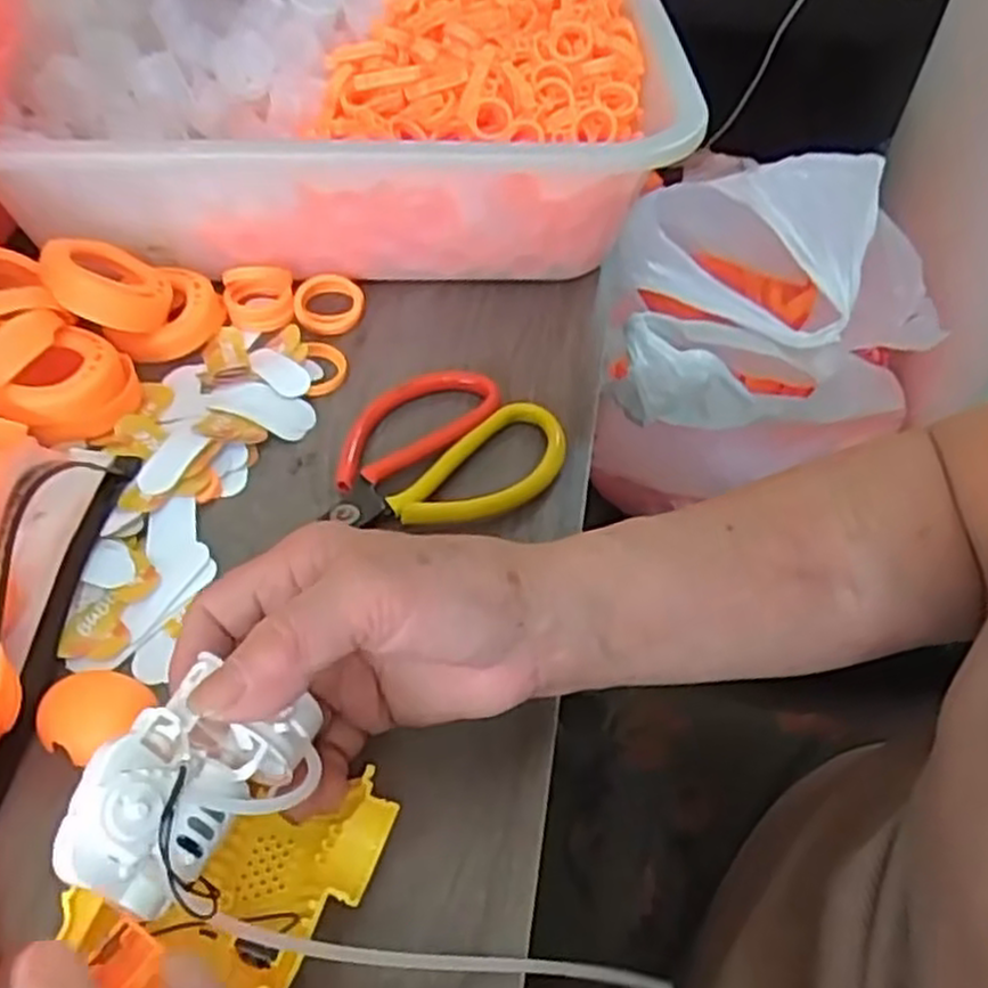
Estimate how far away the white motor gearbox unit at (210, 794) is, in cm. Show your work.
Endpoints: (91, 893), (307, 694)
Actual span ~ 7.9 cm
Span in the image = sqrt((307 - 91)**2 + (893 - 694)**2) = 294 px
Focal length ~ 860 px
Depth = focal length * actual span / span in the image = 860 * 7.9 / 294 = 23.1 cm
